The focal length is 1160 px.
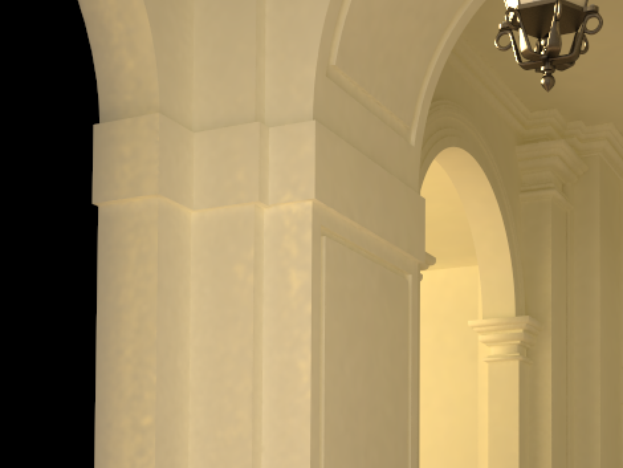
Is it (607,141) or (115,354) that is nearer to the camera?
(115,354)

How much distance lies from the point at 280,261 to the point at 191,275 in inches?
20.3

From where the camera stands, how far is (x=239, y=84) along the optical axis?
673 centimetres

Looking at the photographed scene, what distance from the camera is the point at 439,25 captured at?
25.1ft

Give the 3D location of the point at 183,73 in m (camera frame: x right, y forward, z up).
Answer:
(-0.69, 6.82, 0.84)

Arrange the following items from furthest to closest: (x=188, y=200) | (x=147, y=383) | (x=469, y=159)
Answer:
(x=469, y=159), (x=188, y=200), (x=147, y=383)

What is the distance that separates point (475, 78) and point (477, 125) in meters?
0.45

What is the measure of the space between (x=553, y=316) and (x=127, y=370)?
7395 millimetres

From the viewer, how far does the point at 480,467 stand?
12600mm

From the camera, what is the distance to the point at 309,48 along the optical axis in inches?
263

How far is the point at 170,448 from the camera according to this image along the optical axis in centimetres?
619

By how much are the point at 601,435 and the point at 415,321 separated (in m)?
6.19

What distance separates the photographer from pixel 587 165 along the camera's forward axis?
13737 mm

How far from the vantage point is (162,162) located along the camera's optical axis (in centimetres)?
645

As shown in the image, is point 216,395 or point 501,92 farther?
point 501,92

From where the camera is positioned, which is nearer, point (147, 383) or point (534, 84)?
point (147, 383)

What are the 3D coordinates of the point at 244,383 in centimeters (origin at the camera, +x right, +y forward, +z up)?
(-36, 626, -79)

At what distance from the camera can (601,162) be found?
13.7 m

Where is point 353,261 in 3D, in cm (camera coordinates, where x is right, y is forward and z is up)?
(24, 679, -16)

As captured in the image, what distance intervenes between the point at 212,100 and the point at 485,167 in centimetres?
569

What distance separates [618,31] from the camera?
11.4 metres

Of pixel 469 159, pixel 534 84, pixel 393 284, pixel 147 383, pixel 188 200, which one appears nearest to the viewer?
pixel 147 383

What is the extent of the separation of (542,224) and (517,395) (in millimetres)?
1966
